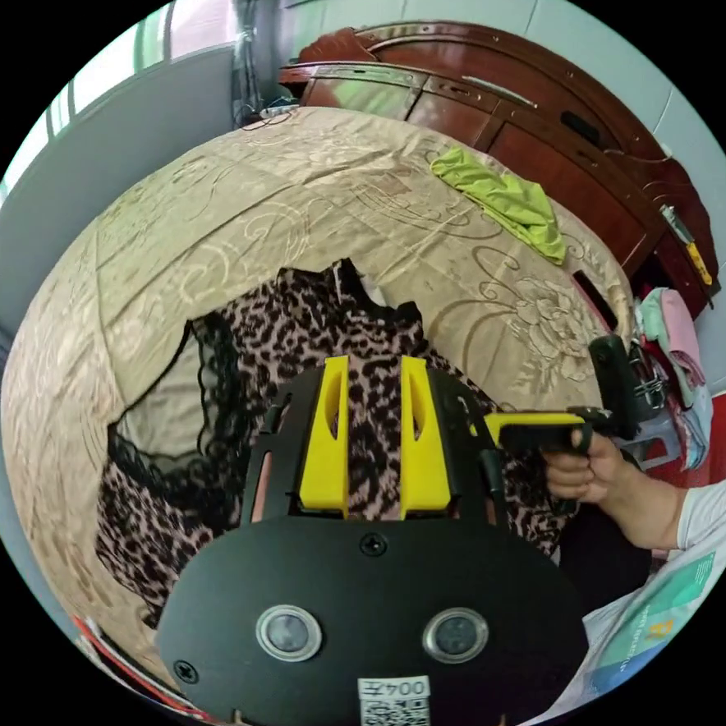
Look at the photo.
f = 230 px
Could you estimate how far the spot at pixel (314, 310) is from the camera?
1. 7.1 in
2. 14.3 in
2.
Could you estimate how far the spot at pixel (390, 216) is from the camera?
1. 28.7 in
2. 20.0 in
2.
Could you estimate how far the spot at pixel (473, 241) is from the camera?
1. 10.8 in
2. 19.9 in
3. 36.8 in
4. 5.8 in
2.
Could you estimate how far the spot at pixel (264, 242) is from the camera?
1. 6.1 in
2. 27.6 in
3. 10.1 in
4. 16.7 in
4.
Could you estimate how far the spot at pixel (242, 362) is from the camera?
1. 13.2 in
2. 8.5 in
1.
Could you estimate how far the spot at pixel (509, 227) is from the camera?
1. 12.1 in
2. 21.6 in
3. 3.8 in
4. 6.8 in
2.
